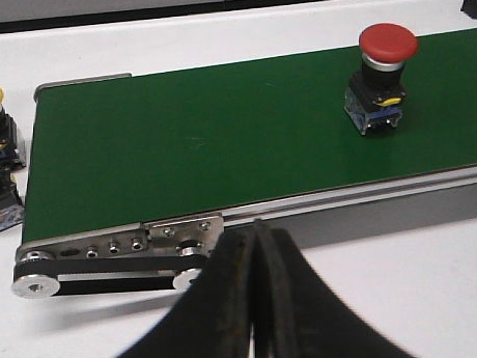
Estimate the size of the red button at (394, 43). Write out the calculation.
Real span ≈ 3.7 cm
Opposite edges: (359, 43), (417, 43)
Span in the image = 417 − 359 = 58 px
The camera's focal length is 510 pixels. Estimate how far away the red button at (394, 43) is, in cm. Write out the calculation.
Depth = focal length × real span / span in the image = 510 × 3.7 / 58 = 32.5 cm
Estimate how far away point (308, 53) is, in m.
0.450
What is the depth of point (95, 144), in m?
0.379
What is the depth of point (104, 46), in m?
0.572
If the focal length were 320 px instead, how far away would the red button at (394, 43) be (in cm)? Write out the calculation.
Depth = focal length × real span / span in the image = 320 × 3.7 / 58 = 20.4 cm
